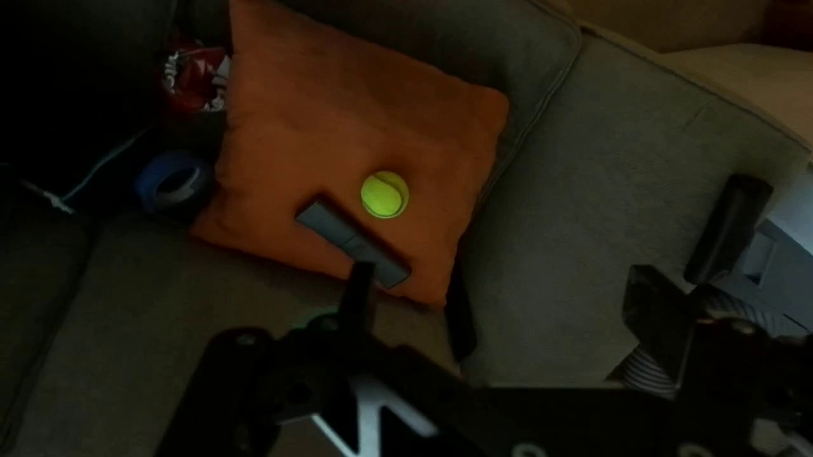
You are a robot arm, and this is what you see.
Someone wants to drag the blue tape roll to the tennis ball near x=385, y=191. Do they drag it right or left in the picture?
right
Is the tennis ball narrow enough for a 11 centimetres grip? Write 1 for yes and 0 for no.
1
